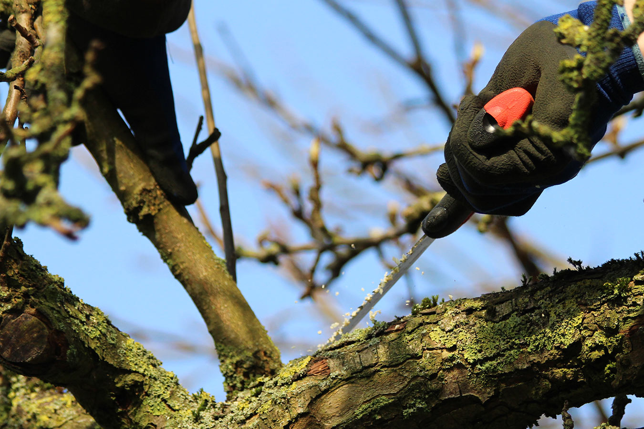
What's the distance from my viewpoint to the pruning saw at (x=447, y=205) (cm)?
63.8cm or so.
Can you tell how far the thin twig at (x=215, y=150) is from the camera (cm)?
The depth is 77.5cm.
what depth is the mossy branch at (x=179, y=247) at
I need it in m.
Estimated at 0.676m.
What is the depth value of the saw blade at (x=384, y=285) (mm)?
It's about 714mm away.
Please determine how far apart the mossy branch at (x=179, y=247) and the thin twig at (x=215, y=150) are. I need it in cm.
It comes to 12.5cm.
